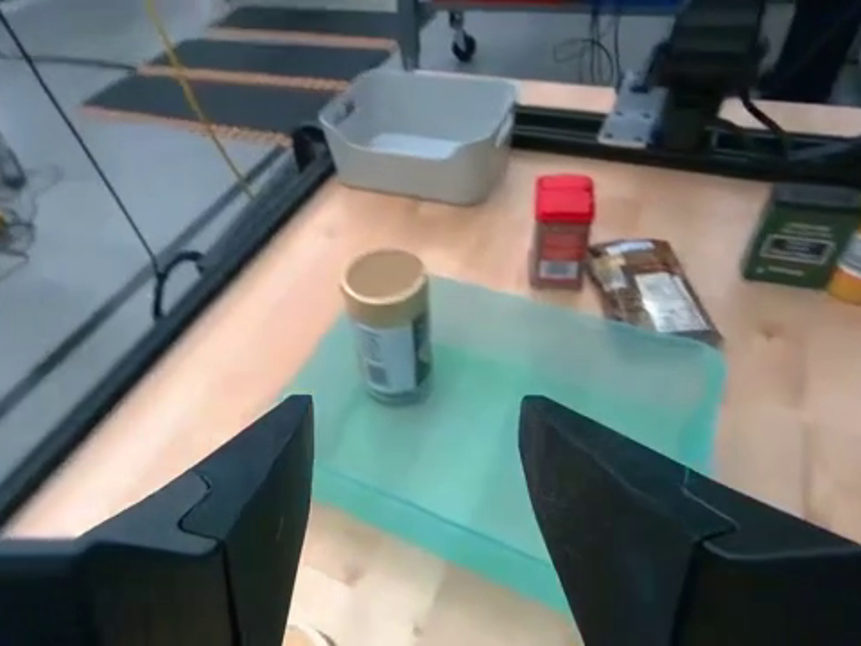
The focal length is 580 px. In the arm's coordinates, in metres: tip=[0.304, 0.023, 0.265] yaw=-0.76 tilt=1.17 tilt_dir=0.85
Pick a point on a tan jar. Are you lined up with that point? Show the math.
Tan jar: pixel (384, 323)
Spot straight below the gripper: below the image
Offset right in the image ≈ -0.009 m
Offset up in the image ≈ 0.216 m
Image right, in the arm's axes = (cos(yaw), sin(yaw)) = (cos(-0.76), sin(-0.76)) = (0.725, -0.689)
Image up, in the arm's axes = (-sin(yaw), cos(yaw)) = (0.689, 0.725)
Move = offset right × image right + offset up × image up = -0.009 × (0.725, -0.689) + 0.216 × (0.689, 0.725) = (0.142, 0.163) m
New position = tip + move = (0.304, 0.023) + (0.142, 0.163) = (0.446, 0.186) m
Length of the move = √(0.142² + 0.163²) = 0.216 m
Lined up (within 0.02 m)? 0.216 ≥ 0.02, so no
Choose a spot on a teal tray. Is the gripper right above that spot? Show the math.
Teal tray: pixel (625, 388)
Spot straight below the gripper: below the image
Offset right in the image ≈ 0.162 m
Offset up in the image ≈ 0.212 m
Image right, in the arm's axes = (cos(yaw), sin(yaw)) = (cos(-0.76), sin(-0.76)) = (0.725, -0.689)
Image up, in the arm's axes = (-sin(yaw), cos(yaw)) = (0.689, 0.725)
Move = offset right × image right + offset up × image up = 0.162 × (0.725, -0.689) + 0.212 × (0.689, 0.725) = (0.264, 0.042) m
New position = tip + move = (0.304, 0.023) + (0.264, 0.042) = (0.568, 0.065) m
Length of the move = √(0.264² + 0.042²) = 0.267 m
Lined up (within 0.02 m)? 0.267 ≥ 0.02, so no
